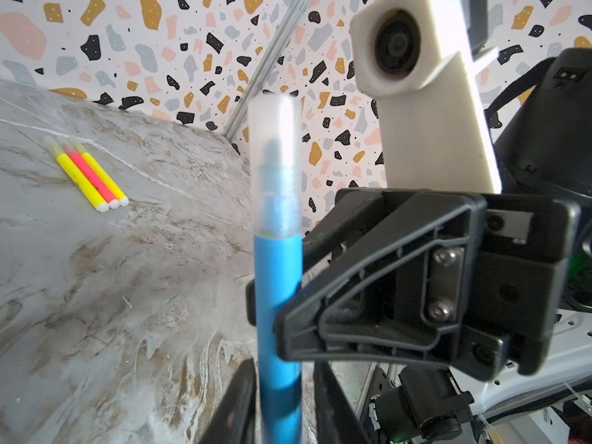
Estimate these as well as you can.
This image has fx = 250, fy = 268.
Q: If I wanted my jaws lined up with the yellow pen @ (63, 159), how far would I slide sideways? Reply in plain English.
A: It's 30.9 centimetres left.
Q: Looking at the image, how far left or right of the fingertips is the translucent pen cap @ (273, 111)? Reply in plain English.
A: 0.3 centimetres left.
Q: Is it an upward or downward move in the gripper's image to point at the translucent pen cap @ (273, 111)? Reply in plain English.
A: Nudge it up.
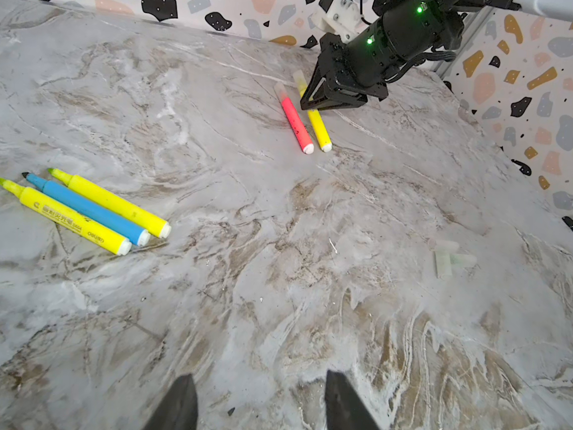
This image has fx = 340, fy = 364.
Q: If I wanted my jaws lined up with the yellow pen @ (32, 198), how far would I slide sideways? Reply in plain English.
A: It's 19.2 centimetres left.
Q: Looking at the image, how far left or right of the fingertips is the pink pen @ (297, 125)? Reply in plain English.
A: 5.1 centimetres right.
